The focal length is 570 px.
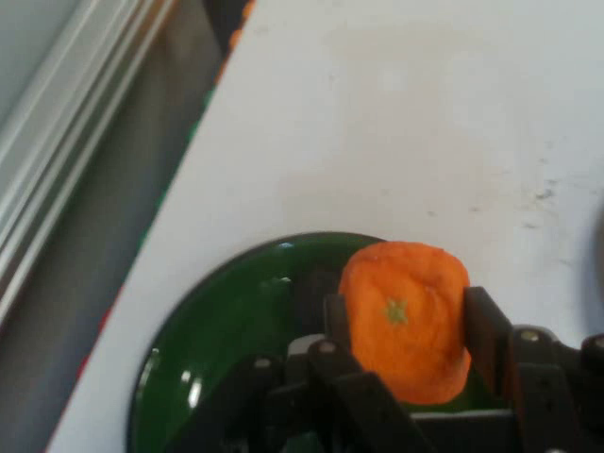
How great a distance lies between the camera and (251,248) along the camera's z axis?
371 mm

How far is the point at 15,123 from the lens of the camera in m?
0.459

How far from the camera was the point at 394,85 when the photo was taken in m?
0.443

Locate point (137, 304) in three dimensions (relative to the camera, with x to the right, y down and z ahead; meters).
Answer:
(-0.114, 0.054, 0.394)

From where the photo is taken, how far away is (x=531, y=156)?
15.97 inches

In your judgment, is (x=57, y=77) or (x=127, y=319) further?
(x=57, y=77)

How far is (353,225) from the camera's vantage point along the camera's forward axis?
40.0 centimetres

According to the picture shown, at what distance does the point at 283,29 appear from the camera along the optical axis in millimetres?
479

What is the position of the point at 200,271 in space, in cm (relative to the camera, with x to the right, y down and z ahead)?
(-7.1, 3.2, 39.9)

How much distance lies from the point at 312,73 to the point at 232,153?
9.3 cm

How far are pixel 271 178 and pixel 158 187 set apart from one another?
0.980 feet

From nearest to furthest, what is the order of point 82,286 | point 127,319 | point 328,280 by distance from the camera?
point 328,280 < point 127,319 < point 82,286

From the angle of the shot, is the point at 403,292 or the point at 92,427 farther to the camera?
the point at 92,427

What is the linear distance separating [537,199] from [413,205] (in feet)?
0.271

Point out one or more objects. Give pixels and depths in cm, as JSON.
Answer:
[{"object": "white table", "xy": [396, 113], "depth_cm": 43.3}, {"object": "fruit", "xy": [406, 320], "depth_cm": 17.9}]

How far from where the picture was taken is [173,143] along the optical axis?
2.229 ft

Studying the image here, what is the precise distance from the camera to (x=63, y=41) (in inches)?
19.43

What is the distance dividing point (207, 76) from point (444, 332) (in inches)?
22.77
